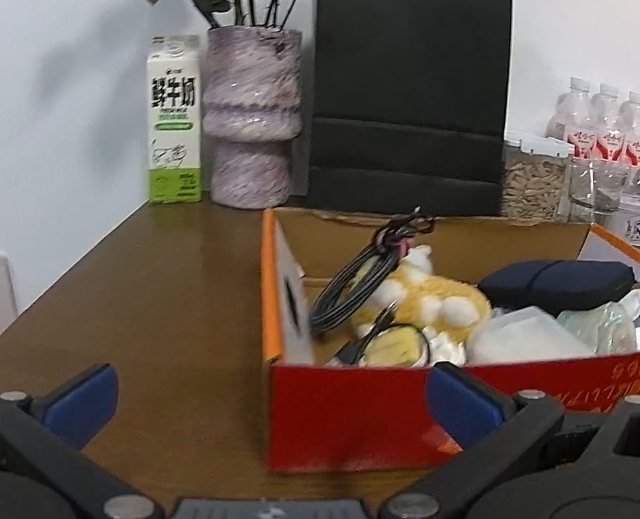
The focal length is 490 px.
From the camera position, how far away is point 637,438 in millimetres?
80

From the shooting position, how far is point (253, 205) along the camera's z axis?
0.642 metres

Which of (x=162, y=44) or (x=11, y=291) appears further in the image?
(x=11, y=291)

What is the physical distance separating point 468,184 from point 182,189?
0.388 meters

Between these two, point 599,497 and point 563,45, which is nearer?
point 599,497

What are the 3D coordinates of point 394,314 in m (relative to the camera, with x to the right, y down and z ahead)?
(0.050, 0.037, 0.323)

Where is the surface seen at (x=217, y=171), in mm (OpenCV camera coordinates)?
(-139, -120, 643)

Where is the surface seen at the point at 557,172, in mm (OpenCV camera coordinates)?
(334, -119, 615)

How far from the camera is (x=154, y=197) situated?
644 mm

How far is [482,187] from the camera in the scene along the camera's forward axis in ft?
2.026

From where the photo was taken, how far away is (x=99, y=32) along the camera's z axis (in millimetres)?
653

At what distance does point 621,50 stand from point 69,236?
101.2 centimetres

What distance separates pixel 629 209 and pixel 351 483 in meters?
0.609

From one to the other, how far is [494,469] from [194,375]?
26.0 cm

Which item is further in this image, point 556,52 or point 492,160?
point 556,52

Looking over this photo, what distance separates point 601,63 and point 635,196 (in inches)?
8.70

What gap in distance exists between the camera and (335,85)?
58.4cm

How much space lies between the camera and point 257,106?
57.8 cm

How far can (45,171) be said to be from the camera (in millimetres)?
739

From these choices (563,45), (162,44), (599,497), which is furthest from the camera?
(563,45)

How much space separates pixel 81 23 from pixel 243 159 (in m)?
0.376

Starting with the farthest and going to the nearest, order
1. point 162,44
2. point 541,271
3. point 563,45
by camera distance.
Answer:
point 563,45
point 162,44
point 541,271

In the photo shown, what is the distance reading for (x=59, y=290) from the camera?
1.284ft
